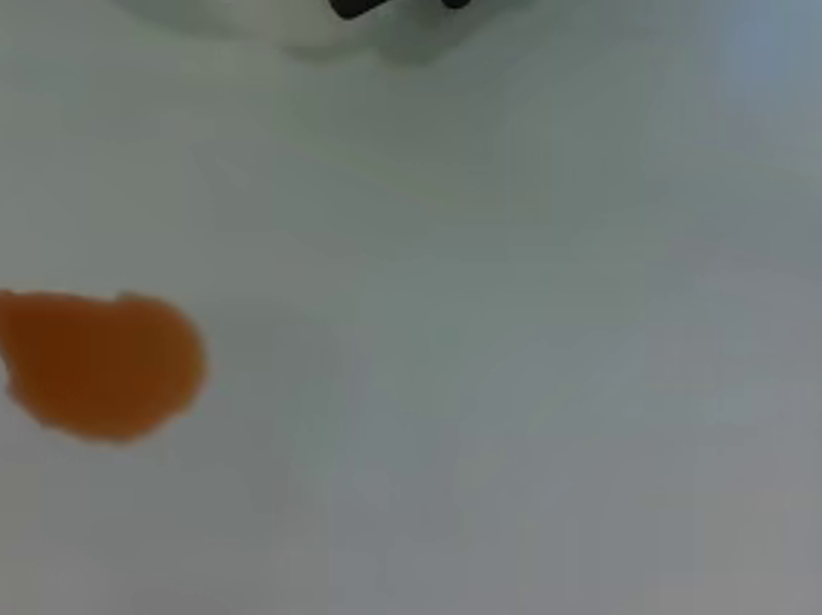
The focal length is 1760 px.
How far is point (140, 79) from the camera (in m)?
0.47
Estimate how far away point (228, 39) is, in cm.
48.2
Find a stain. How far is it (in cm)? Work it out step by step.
Pixel: (103, 369)
Opposite edges: (8, 365), (206, 370)
Size in the image = √((206 − 8)² + (370 − 365)²) = 198 px
True size ≈ 4.4 cm
Distance from the camera = focal length × true size ÷ size in the image = 1760 × 4.4 ÷ 198 = 39.1 cm
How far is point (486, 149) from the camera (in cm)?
45.8
